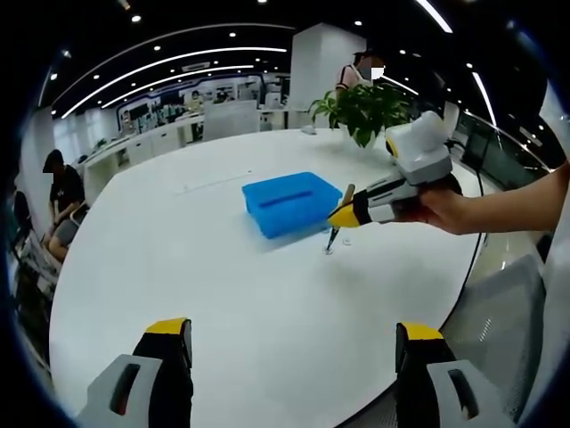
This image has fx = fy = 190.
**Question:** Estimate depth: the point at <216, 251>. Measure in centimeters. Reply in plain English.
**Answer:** The estimated depth of the point at <216, 251> from the camera is 30.6 cm.

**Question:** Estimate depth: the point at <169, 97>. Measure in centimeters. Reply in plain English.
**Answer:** The estimated depth of the point at <169, 97> from the camera is 300.4 cm.

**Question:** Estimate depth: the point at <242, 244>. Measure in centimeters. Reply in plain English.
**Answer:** The estimated depth of the point at <242, 244> from the camera is 32.0 cm.

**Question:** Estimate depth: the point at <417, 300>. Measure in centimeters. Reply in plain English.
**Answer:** The estimated depth of the point at <417, 300> from the camera is 24.0 cm.

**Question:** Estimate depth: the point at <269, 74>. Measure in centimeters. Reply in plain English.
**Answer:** The estimated depth of the point at <269, 74> from the camera is 437.6 cm.

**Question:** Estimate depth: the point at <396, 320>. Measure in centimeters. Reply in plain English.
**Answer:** The estimated depth of the point at <396, 320> from the camera is 21.7 cm.

